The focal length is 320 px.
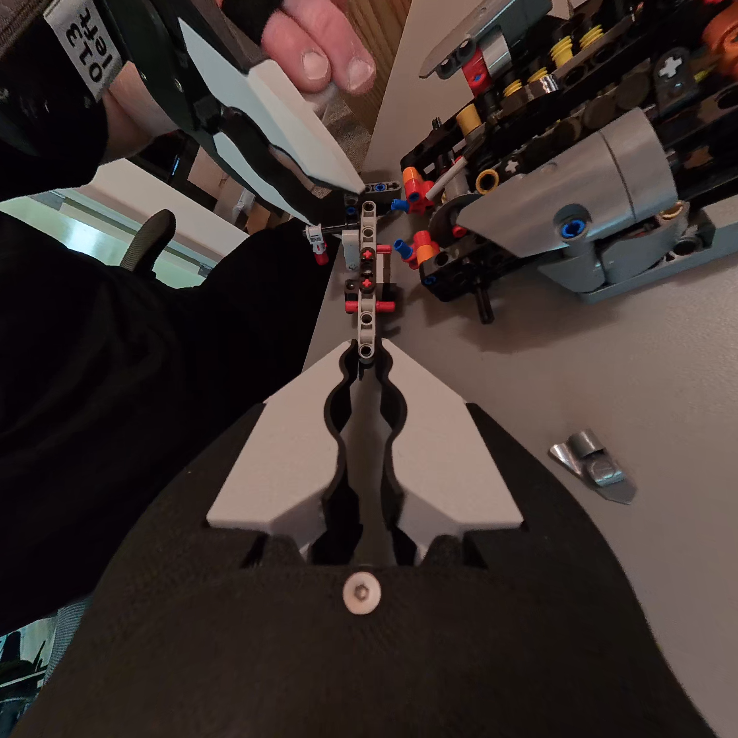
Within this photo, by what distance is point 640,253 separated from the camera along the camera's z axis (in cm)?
9.4

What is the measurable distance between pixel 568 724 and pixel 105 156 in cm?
48.9

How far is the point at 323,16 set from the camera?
0.15m

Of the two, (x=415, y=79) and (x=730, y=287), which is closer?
(x=730, y=287)

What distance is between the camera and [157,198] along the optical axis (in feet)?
4.35

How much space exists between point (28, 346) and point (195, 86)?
0.20m

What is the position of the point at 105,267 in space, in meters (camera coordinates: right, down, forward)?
(-0.262, -0.101, 0.318)

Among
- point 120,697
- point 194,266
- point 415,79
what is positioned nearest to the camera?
point 120,697

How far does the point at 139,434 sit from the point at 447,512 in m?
0.27

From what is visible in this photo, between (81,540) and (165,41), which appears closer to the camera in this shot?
(165,41)

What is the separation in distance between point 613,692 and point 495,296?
0.12 m

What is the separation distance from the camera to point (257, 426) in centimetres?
8.5

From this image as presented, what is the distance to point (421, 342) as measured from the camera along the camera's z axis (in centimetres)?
15.6

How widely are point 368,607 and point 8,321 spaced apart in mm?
303

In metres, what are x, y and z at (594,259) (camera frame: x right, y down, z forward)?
(0.066, -0.032, 0.095)

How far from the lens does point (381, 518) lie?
0.473ft

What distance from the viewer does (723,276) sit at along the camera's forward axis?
0.09m

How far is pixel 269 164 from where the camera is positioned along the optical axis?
0.622 feet

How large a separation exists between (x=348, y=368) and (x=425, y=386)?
3.1 centimetres

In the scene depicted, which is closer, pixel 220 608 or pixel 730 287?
pixel 220 608

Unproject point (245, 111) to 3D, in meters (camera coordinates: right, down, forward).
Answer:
(-0.060, -0.124, 0.155)

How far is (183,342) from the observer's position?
1.005ft

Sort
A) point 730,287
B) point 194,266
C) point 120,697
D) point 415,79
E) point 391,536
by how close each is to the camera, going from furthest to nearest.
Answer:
point 194,266 → point 415,79 → point 391,536 → point 730,287 → point 120,697
